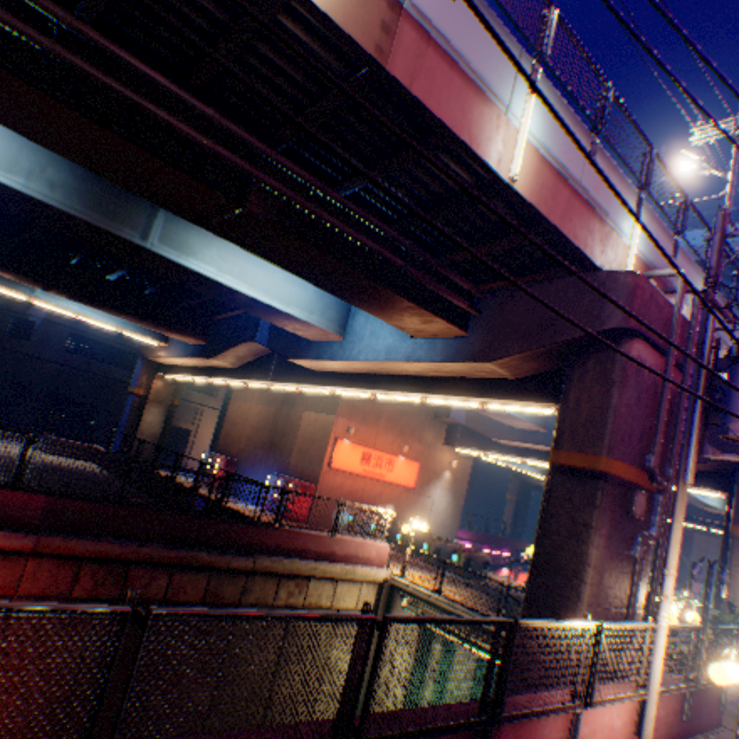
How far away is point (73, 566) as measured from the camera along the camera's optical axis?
42.2 feet

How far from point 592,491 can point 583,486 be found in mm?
216

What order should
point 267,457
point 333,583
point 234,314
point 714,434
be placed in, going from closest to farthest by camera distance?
point 333,583
point 714,434
point 234,314
point 267,457

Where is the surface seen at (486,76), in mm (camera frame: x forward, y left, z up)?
(9645, -2050, 5181)

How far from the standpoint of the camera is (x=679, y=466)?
9.81 metres

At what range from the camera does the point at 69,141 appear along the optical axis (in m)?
9.44

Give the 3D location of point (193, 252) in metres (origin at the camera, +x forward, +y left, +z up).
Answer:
(15.30, 5.06, 3.35)

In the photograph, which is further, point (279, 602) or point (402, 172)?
point (279, 602)

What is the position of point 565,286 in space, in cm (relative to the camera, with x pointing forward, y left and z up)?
(1316, -469, 200)

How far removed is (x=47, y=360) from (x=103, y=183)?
32958 millimetres

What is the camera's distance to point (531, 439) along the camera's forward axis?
28329 millimetres

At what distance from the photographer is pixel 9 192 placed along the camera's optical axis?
12691mm

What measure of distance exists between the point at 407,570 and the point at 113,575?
11.6m

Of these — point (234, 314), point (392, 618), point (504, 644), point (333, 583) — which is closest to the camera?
point (392, 618)

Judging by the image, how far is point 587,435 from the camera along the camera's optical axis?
12199mm

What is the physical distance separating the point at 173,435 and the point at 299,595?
3751 centimetres

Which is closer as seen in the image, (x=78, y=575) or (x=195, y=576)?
(x=78, y=575)

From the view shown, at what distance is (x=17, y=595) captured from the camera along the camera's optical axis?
12.1 metres

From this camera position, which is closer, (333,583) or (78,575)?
(78,575)

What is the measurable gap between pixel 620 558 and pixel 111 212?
14943mm

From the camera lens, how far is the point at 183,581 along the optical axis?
14768 millimetres

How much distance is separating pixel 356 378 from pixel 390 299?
22.4 ft

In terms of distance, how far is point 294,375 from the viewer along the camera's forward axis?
23.2 m
